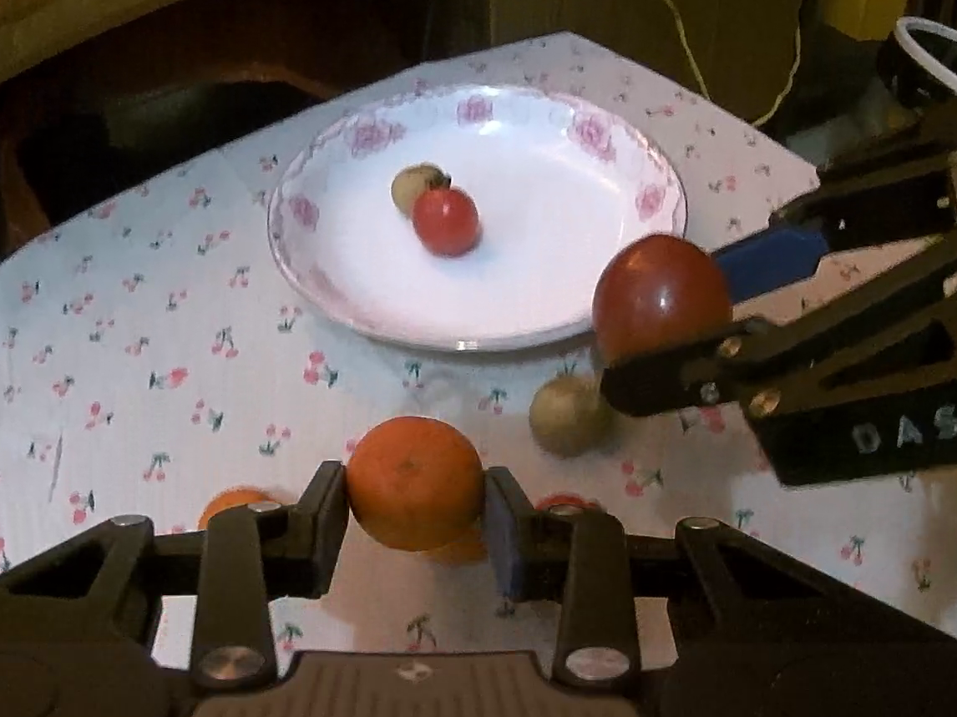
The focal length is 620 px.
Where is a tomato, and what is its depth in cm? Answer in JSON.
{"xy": [448, 227], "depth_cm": 26.2}
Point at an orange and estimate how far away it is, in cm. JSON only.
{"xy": [415, 472], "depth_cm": 14.0}
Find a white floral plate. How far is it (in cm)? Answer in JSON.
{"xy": [564, 182], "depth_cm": 29.8}
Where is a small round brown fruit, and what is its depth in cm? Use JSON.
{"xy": [568, 411], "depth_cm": 20.1}
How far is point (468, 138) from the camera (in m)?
0.32
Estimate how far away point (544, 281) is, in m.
0.26
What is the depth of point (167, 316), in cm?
27.7
